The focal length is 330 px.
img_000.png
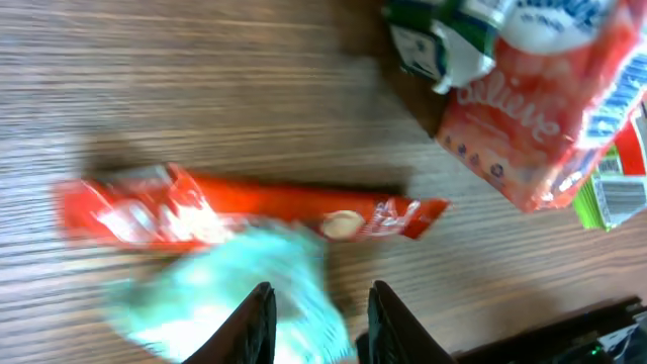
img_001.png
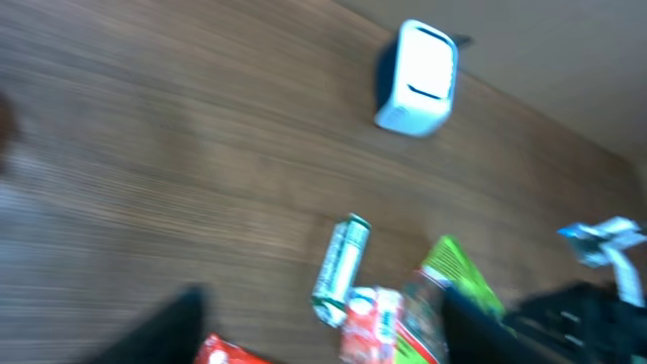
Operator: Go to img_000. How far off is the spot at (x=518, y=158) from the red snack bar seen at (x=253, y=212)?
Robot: 99 mm
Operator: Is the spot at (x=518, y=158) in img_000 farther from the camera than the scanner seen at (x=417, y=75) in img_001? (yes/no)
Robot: no
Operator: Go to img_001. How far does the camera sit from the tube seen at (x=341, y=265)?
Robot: 328 mm
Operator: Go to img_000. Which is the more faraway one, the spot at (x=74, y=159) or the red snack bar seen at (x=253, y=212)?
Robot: the red snack bar seen at (x=253, y=212)
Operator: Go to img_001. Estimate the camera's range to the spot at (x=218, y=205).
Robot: 321 mm
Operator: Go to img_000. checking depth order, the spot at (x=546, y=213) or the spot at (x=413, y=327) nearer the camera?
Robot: the spot at (x=413, y=327)
